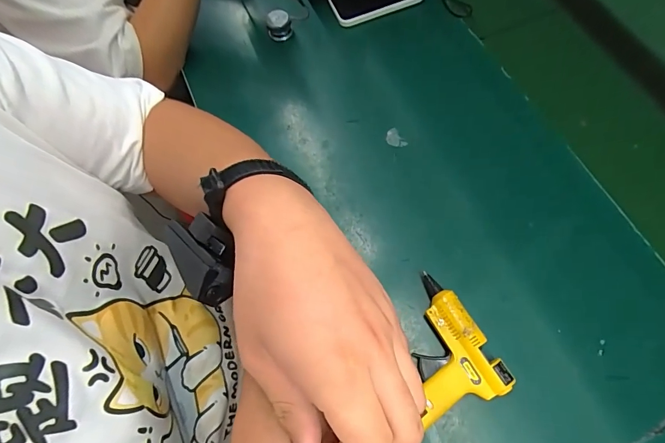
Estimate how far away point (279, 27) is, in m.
0.570
